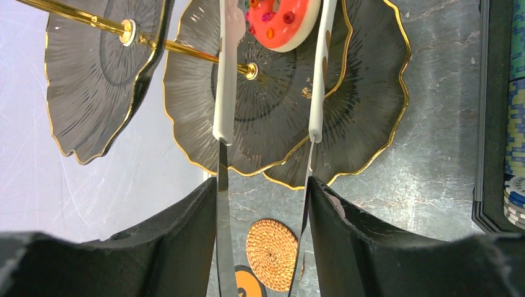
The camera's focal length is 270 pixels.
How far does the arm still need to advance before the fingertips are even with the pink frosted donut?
0.12 meters

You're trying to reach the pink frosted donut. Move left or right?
Right

